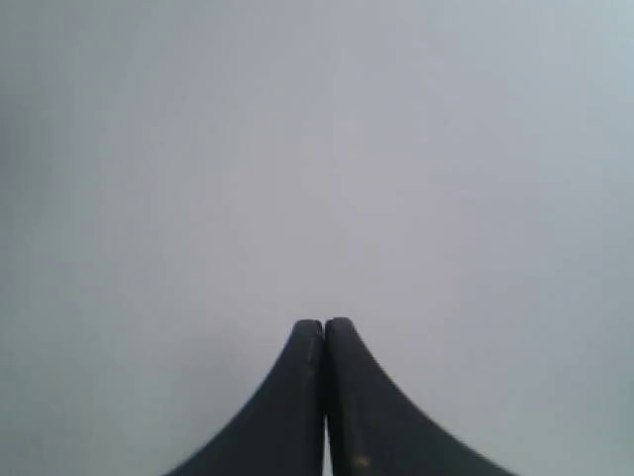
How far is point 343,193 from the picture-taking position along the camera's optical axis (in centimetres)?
56.5

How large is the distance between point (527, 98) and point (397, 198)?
194 millimetres

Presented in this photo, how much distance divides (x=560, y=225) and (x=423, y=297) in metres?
0.181

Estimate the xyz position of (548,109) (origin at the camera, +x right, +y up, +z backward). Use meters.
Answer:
(0.273, 0.129, -0.579)

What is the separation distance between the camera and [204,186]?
22.05 inches

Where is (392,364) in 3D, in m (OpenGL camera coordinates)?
(0.088, -0.165, -0.556)

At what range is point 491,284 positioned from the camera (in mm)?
566

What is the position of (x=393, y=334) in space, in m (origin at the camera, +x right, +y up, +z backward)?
(0.089, -0.132, -0.558)

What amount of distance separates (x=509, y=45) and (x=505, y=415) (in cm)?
42.8

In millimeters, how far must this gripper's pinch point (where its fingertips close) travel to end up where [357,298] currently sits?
444

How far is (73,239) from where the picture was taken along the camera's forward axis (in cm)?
55.3

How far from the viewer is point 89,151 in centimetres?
55.8

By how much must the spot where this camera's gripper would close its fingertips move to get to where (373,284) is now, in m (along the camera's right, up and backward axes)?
(0.065, -0.041, -0.440)

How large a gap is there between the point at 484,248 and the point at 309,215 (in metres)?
0.207

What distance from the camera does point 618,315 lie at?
569 millimetres

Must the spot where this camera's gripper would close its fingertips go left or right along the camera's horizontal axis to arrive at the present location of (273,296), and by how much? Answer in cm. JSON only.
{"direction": "left", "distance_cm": 4.9}

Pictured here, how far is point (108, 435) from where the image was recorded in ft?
1.772

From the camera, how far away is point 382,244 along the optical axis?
1.848 ft

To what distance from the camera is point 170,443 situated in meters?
0.543

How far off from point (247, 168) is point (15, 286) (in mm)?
288

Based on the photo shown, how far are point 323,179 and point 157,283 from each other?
0.728 feet

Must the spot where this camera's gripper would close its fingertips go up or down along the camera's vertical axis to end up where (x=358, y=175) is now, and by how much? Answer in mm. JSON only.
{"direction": "up", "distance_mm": 85}
